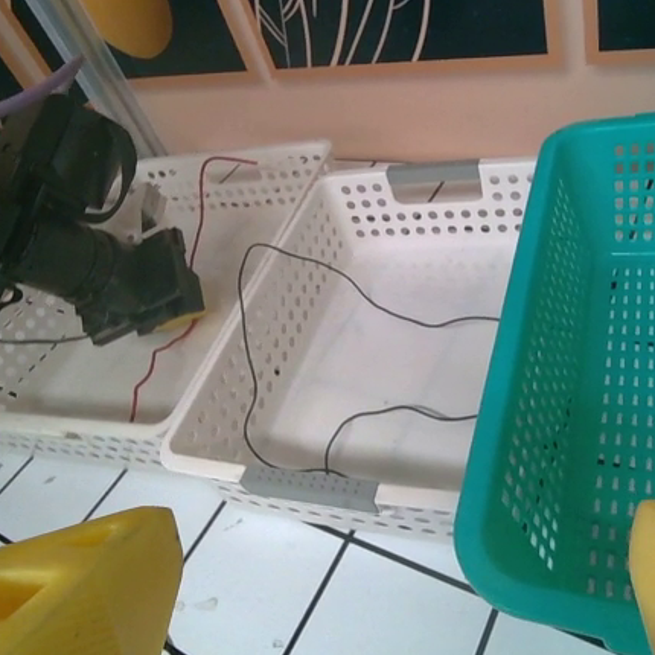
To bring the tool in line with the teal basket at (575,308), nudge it right.
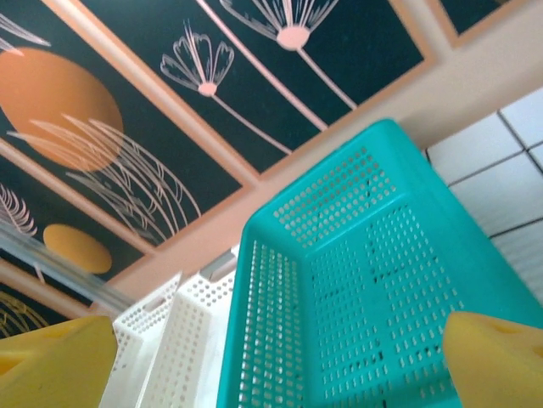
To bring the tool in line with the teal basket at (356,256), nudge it right.
